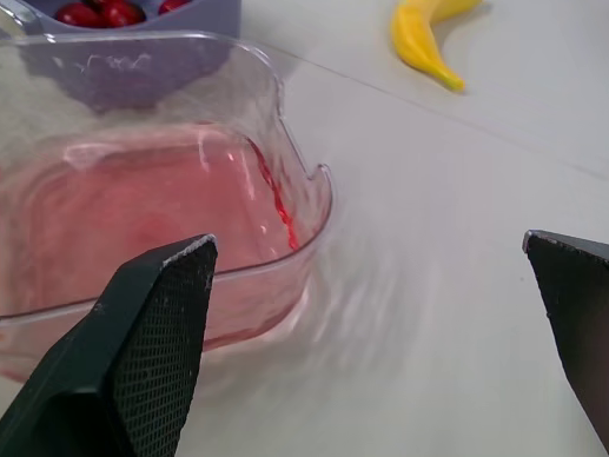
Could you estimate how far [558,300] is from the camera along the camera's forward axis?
8.7 cm

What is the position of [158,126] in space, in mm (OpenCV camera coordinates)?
(-83, -58, 266)

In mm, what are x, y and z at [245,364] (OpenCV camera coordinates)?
(-27, 62, 217)

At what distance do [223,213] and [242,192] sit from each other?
17 mm

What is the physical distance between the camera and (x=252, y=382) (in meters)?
0.213

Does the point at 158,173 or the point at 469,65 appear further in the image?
the point at 469,65

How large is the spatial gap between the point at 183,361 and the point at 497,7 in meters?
0.520

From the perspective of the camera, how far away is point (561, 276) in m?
0.086

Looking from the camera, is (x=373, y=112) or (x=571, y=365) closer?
(x=571, y=365)

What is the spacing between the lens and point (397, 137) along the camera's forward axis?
0.327 m

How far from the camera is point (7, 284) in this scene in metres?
0.223

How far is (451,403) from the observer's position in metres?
0.216

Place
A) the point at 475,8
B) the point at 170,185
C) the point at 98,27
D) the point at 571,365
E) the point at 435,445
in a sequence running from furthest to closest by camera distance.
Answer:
the point at 475,8, the point at 98,27, the point at 170,185, the point at 435,445, the point at 571,365

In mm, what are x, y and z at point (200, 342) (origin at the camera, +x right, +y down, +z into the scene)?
(-20, 22, 91)

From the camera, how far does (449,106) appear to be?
1.173 feet

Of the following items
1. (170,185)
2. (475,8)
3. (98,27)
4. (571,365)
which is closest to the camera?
(571,365)

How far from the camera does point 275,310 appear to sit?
0.742 feet

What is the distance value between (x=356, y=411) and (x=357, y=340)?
3.4cm

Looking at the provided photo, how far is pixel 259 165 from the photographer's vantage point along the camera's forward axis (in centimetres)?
27.2

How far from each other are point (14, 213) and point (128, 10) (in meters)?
0.190

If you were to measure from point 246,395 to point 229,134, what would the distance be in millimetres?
145

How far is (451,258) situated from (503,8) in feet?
1.148

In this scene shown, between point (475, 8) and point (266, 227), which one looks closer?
point (266, 227)
